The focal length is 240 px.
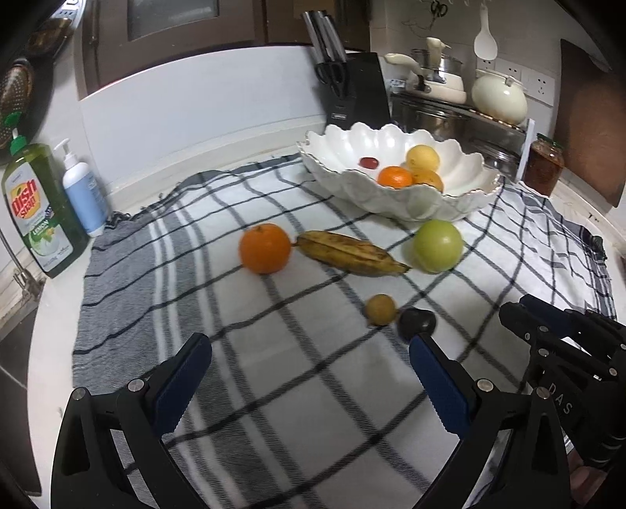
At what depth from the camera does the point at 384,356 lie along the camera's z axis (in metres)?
0.15

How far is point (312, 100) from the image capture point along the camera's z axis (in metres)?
0.48

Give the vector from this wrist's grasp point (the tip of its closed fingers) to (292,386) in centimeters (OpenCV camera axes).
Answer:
(-1.1, 4.4, 1.3)

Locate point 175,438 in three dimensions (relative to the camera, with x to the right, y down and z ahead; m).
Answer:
(-0.090, 0.115, 0.111)

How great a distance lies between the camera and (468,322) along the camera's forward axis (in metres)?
0.17

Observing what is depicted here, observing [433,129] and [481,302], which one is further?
[433,129]

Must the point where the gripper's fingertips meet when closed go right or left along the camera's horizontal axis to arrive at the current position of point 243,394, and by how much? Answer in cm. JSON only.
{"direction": "left", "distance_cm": 4.4}

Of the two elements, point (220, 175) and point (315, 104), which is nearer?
point (220, 175)

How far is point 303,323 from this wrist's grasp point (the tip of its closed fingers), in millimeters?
50

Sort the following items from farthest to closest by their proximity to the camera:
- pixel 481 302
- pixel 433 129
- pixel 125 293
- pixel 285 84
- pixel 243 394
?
pixel 433 129 → pixel 285 84 → pixel 125 293 → pixel 481 302 → pixel 243 394

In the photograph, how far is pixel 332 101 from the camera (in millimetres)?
452

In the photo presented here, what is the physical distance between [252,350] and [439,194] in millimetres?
206

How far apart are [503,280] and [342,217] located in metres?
0.20

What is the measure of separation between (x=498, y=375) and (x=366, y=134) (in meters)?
0.41

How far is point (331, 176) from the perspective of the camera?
0.782ft

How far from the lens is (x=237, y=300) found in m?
0.20

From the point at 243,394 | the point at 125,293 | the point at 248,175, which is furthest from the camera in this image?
the point at 248,175

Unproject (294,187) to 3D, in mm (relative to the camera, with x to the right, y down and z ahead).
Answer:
(-23, -116, 343)

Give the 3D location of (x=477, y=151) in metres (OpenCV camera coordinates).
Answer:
(0.461, -0.316, 0.492)

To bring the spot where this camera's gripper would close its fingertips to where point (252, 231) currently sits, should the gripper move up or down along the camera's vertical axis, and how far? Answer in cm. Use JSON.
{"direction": "up", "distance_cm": 6.5}

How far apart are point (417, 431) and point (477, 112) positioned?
2.109ft

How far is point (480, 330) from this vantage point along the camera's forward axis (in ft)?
0.52

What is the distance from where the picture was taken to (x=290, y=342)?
16.8 centimetres

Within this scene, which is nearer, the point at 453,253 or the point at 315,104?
the point at 453,253

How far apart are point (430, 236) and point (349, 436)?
16.6 cm

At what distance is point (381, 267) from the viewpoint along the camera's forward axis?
19.1 centimetres

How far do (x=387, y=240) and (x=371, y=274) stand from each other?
0.06 metres
